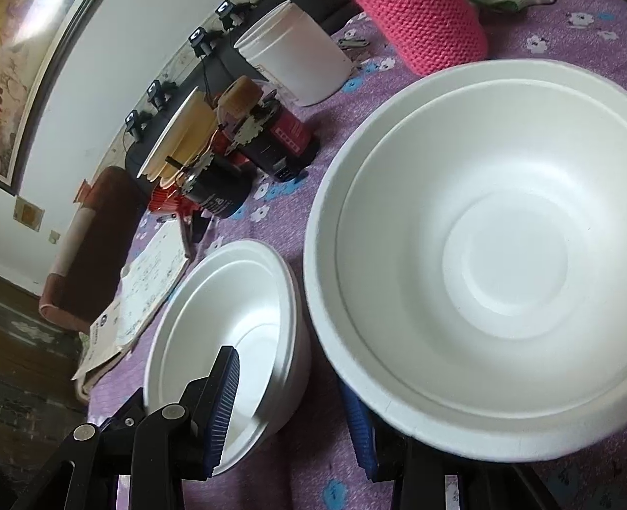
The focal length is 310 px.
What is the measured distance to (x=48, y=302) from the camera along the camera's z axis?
889 millimetres

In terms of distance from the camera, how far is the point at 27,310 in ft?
6.555

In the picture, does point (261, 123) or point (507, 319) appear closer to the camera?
point (507, 319)

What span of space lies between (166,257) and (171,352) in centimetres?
22.3

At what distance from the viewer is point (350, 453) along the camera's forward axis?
0.113 m

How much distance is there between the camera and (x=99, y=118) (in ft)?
4.115

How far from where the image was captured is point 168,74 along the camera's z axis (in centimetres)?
118.5

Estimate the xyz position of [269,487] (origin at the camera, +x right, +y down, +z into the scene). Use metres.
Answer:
(-0.020, 0.121, 0.125)

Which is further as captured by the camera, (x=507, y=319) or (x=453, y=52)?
(x=453, y=52)

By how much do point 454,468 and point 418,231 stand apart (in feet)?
0.334

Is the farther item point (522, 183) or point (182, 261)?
point (182, 261)

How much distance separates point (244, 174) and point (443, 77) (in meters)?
0.226

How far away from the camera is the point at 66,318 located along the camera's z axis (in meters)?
0.964

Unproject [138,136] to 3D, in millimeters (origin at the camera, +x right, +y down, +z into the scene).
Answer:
(-848, -613, 1263)

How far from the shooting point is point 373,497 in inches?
3.74

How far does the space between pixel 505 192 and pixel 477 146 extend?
0.98 inches

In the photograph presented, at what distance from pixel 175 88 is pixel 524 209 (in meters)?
1.559

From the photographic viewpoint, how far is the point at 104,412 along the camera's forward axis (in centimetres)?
30.6

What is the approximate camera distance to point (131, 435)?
0.065m

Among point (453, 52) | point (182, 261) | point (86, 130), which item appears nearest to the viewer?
point (453, 52)

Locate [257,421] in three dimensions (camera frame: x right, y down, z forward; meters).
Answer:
(-0.022, 0.068, 0.111)

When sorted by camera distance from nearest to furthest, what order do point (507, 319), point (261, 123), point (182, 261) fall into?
point (507, 319)
point (261, 123)
point (182, 261)

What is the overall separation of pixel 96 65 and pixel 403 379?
1.764 m
